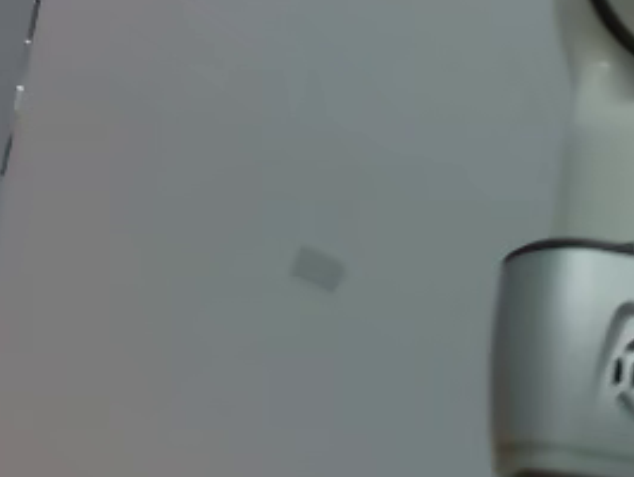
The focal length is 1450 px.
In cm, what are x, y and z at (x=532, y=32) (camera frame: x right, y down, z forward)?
(13.1, -12.5, 87.4)

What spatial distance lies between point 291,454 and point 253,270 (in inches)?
4.43

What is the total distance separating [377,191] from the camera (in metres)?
0.875

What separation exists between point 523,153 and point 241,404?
0.227 meters

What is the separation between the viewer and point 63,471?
87.8cm

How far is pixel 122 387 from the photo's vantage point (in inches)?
34.59

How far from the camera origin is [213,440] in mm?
872

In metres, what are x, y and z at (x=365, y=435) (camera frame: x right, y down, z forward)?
(0.029, 0.118, 0.866)

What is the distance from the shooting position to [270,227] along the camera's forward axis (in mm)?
878

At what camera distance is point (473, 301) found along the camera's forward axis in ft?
2.842

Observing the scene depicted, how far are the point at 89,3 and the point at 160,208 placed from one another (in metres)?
0.133

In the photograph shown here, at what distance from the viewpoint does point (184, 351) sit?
2.878 feet

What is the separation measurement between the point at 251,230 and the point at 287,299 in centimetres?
4.7

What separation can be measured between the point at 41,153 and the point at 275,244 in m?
0.152

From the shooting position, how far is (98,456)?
877mm

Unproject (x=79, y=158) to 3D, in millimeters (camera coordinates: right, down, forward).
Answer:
(-143, -48, 889)

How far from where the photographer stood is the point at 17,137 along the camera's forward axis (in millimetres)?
893

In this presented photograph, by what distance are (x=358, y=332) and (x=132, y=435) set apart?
0.487 ft
